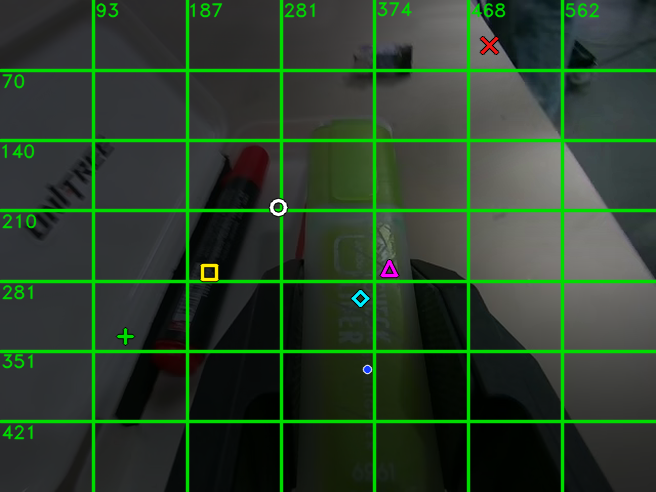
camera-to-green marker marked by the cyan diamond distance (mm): 84
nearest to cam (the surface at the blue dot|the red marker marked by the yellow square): surface at the blue dot
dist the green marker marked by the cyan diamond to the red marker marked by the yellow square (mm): 88
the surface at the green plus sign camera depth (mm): 124
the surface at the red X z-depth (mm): 285
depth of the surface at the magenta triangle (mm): 87
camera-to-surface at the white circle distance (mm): 192
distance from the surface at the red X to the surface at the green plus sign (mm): 296
